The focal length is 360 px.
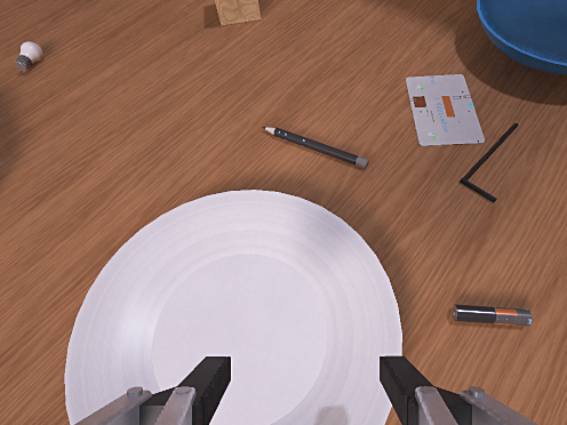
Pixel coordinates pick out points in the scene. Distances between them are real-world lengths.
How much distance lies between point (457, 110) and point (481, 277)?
0.158 meters

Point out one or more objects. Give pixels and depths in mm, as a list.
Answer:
- card (444, 111): 319 mm
- battery (492, 314): 212 mm
- plate (253, 310): 238 mm
- pen (319, 146): 304 mm
- bulb (28, 56): 404 mm
- hex key (481, 161): 282 mm

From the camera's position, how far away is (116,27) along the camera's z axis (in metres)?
0.442

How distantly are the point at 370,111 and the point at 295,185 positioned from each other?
10.5 cm

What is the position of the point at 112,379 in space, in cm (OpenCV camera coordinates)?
(-10.2, 10.0, 21.5)

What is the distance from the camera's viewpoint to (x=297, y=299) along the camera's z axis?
238mm

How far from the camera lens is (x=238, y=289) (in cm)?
24.7

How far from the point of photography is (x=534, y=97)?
317 mm

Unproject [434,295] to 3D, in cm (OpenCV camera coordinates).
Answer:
(10.1, 5.6, 23.3)

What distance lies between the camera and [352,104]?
336 mm

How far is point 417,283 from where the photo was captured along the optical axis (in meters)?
0.239

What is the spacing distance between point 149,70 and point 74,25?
14.0 centimetres

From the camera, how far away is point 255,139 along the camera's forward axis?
325mm

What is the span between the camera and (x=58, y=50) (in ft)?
1.405

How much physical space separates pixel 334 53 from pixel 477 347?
304 millimetres
